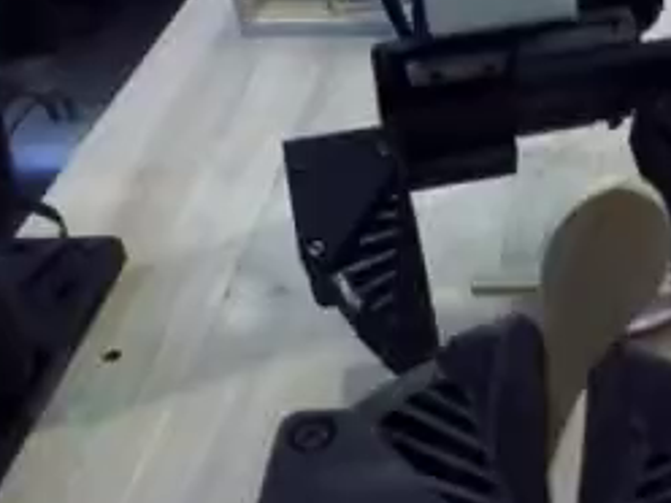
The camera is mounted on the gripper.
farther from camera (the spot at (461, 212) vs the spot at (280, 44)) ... The spot at (280, 44)
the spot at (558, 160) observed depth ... 22.1 in
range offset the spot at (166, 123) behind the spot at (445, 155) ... 10.7 in
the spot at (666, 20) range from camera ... 27.1 in
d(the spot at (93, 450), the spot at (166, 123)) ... 10.9 in
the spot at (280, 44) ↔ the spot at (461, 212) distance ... 10.1 in
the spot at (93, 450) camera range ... 17.5 in
